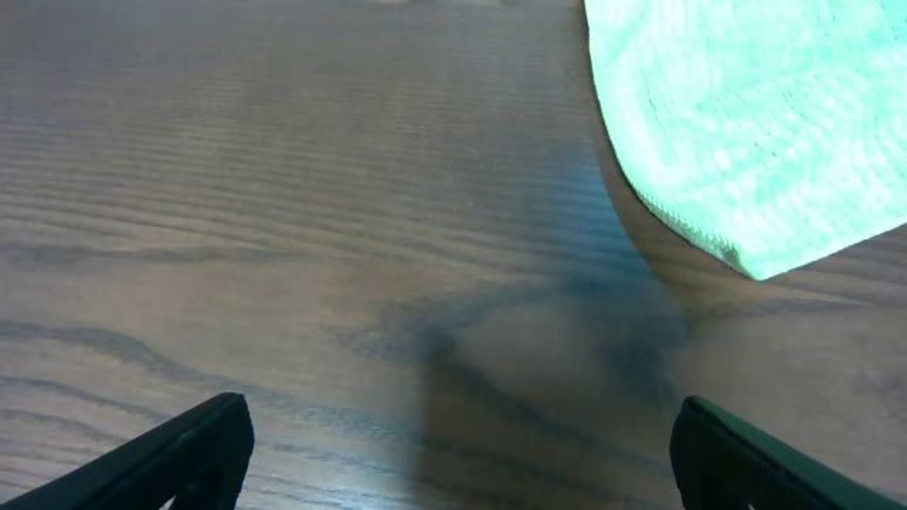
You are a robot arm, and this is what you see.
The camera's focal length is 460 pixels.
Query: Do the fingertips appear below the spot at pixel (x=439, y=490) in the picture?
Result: No
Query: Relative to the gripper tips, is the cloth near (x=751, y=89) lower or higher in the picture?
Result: Higher
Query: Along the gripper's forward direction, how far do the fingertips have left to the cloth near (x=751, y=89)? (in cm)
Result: 18.2 centimetres
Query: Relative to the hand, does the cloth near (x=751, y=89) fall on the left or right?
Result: Right
